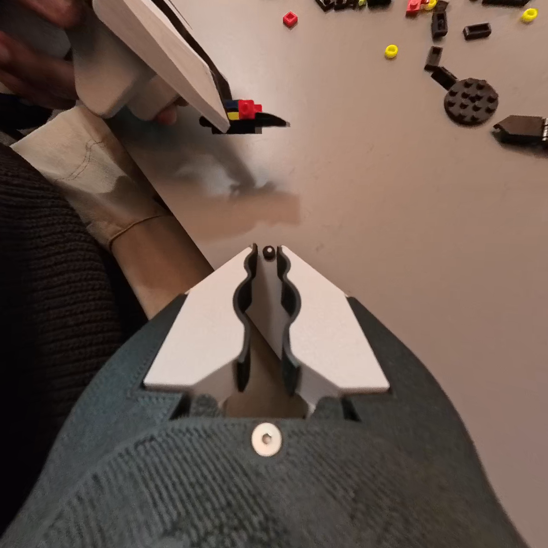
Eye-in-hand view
What's the depth to the red stud near <290, 18>?
[A] 7.1 inches [B] 3.4 inches [C] 14.6 inches [D] 1.7 inches
=> A
how far apart the spot at pixel <295, 361> and the red stud near <290, 18>
[A] 9.5 inches [B] 15.1 inches [C] 24.1 inches
=> A
The assembly near <245, 115> is how far from the camera?
[A] 0.5 inches [B] 2.3 inches [C] 4.7 inches [D] 1.1 inches
=> C
